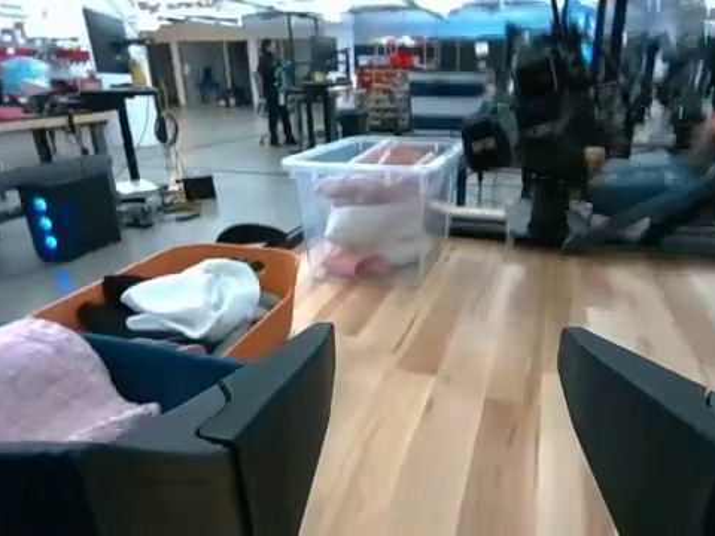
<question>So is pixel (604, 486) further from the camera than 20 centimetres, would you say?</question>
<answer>nope</answer>
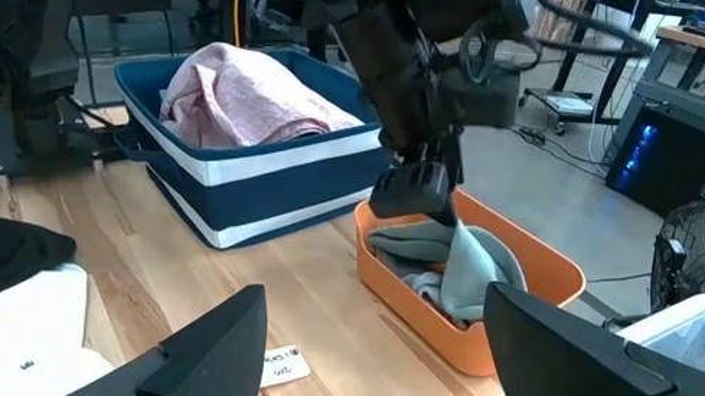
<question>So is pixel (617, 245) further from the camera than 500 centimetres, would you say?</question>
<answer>nope</answer>
